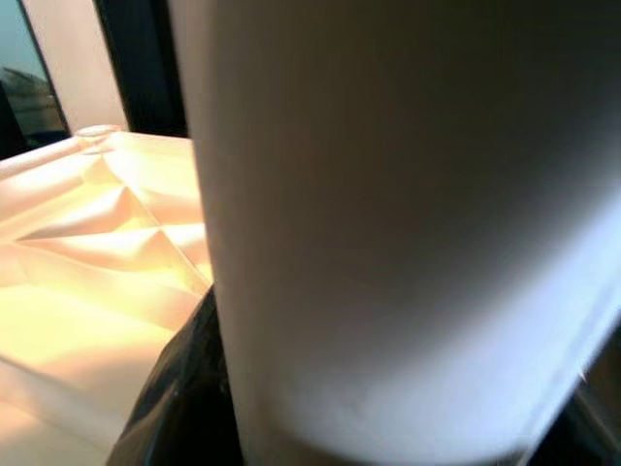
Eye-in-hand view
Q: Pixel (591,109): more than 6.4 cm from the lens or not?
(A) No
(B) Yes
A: (A) No
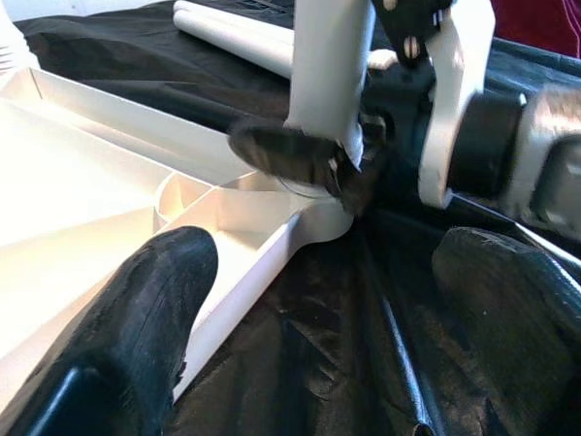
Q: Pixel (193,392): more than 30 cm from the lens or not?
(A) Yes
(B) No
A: (B) No
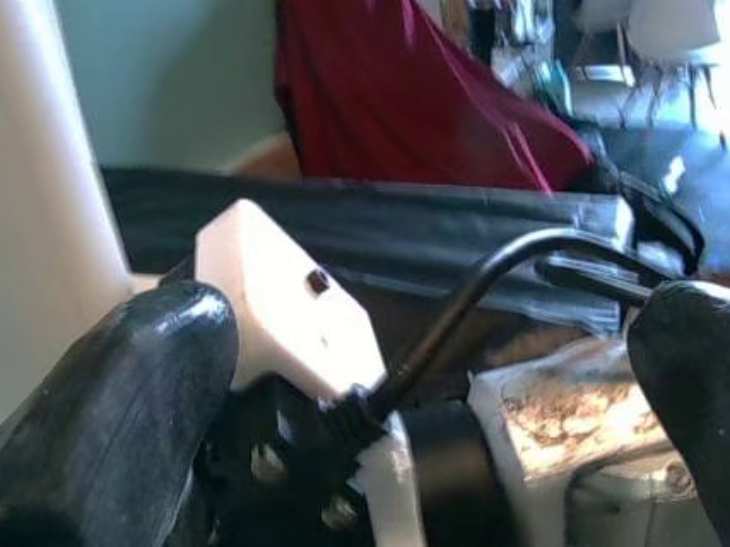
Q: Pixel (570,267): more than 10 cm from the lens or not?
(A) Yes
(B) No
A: (A) Yes
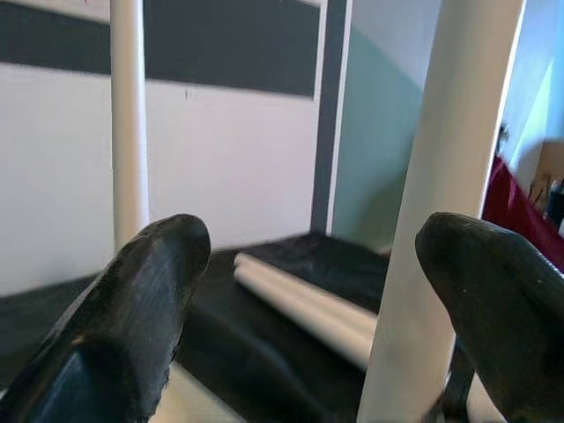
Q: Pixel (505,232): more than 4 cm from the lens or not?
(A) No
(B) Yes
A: (B) Yes
